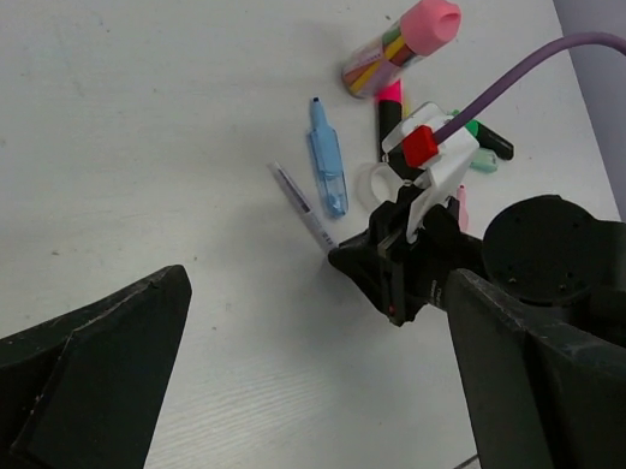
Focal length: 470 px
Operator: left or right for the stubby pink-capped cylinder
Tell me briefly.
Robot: My answer: right.
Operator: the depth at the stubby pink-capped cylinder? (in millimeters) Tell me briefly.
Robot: It's roughly 383 millimetres from the lens.
